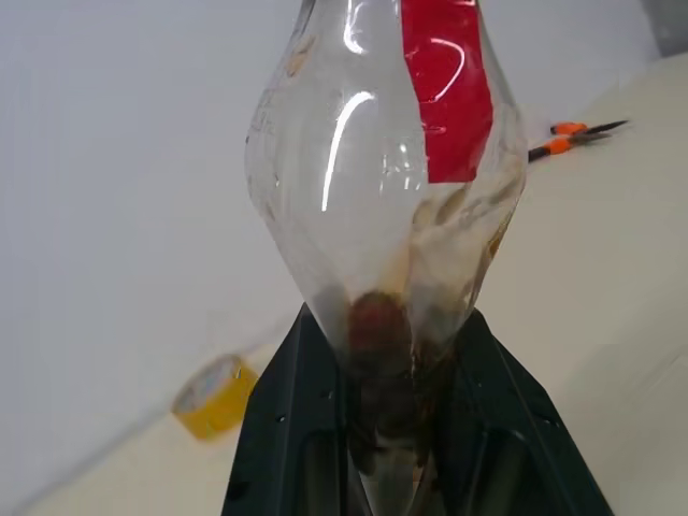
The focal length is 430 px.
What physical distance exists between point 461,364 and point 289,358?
0.027m

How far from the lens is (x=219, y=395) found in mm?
406

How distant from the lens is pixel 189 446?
0.421 meters

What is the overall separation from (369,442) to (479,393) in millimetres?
20

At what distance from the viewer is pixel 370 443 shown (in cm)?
6.9

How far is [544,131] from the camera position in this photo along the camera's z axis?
0.656 m

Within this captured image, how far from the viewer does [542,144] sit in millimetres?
638

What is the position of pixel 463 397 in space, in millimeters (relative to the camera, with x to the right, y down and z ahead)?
(18, 20, 63)

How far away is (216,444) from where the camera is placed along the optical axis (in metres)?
0.401

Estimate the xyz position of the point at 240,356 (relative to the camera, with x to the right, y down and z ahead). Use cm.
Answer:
(-12.4, 11.5, 50.7)

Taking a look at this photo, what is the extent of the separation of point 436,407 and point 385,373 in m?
0.012

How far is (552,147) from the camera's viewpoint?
0.602 metres

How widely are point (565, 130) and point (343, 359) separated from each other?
0.688 m

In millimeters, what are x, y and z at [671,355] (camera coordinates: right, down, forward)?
(183, 53, 232)

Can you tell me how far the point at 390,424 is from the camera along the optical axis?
67mm

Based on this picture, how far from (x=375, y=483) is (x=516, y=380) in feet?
0.099

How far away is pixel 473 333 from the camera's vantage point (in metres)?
0.072
